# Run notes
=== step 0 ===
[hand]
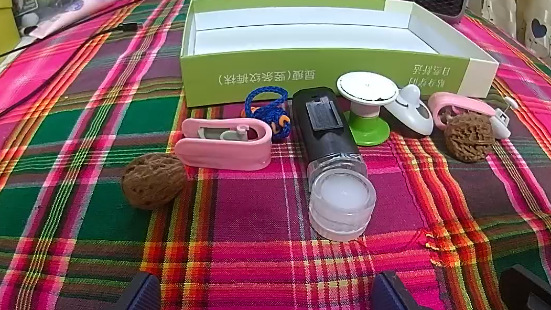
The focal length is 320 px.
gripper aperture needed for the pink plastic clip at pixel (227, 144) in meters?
approximately 0.026 m
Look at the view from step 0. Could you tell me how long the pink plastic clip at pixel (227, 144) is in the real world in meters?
approximately 0.047 m
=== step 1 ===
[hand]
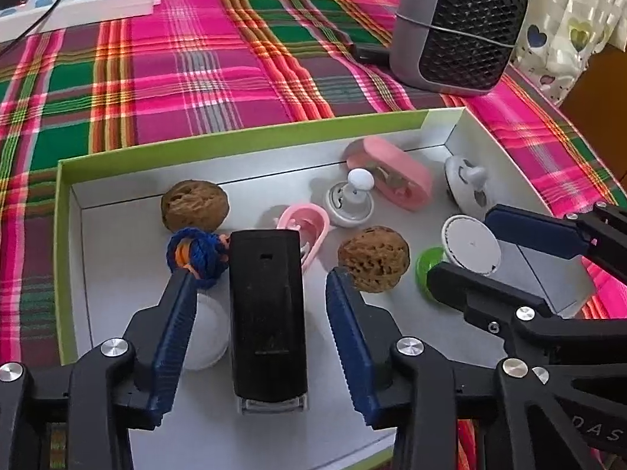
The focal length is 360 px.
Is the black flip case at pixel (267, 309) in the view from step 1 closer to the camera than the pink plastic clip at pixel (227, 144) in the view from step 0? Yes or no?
yes
